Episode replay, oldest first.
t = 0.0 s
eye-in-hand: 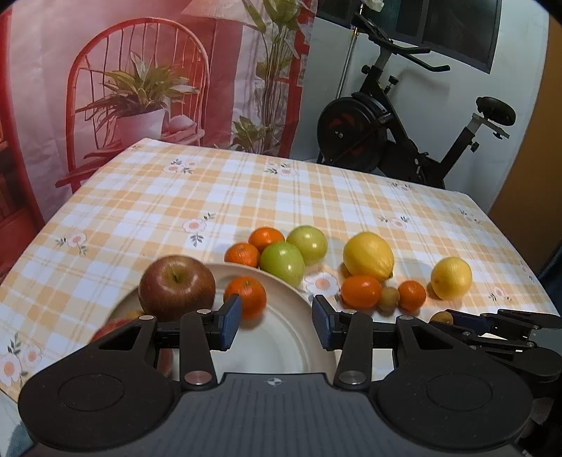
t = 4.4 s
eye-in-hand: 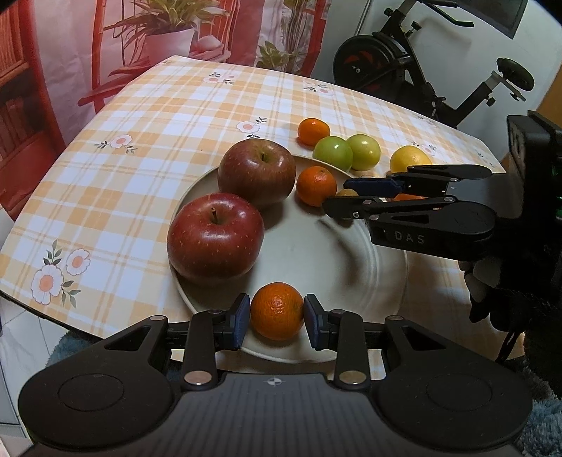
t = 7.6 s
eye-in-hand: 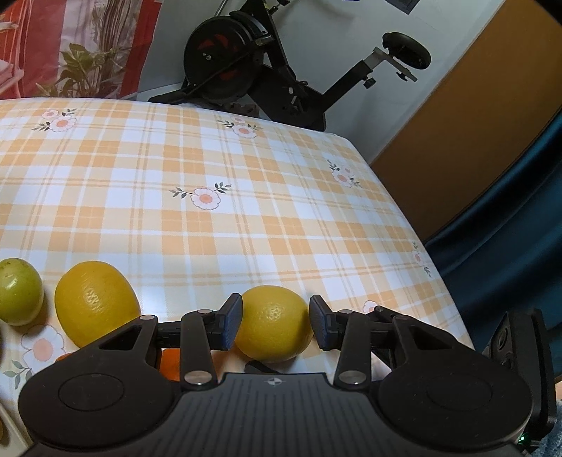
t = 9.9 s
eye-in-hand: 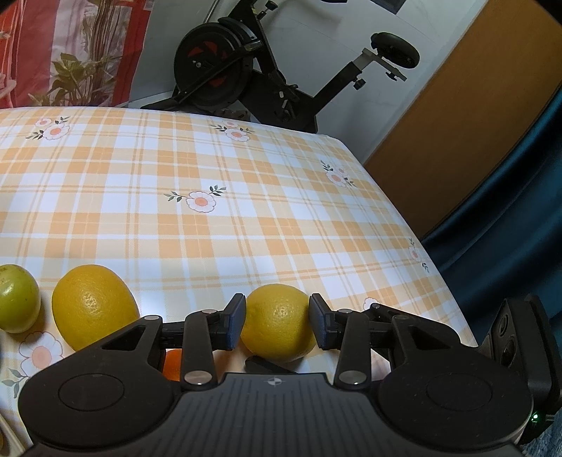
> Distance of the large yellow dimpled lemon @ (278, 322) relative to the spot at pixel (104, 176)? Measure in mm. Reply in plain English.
It's about 225 mm.
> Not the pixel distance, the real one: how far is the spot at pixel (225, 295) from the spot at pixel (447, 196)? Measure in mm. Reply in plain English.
Best guess: 758 mm.
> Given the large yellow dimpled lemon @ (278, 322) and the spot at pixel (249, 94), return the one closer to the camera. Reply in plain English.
The large yellow dimpled lemon @ (278, 322) sits closer.
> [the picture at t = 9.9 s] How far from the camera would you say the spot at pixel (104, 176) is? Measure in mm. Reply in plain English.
That's 225 mm.
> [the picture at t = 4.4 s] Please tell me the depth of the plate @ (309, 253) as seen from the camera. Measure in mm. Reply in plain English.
I'd say 223 mm.
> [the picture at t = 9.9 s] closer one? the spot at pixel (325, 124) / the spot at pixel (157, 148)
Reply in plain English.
The spot at pixel (157, 148) is closer to the camera.
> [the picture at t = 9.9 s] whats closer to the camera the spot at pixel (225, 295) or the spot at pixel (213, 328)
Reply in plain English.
That would be the spot at pixel (213, 328).
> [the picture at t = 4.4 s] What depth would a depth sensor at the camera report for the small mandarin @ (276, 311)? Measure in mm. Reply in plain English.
I'd say 144 mm.
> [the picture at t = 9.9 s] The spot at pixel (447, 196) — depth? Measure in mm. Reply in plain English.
I'd say 676 mm.
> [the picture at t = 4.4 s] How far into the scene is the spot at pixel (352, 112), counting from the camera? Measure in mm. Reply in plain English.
It's roughly 417 mm from the lens.
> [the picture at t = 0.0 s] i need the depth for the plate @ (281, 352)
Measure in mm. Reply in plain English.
214 mm or so.
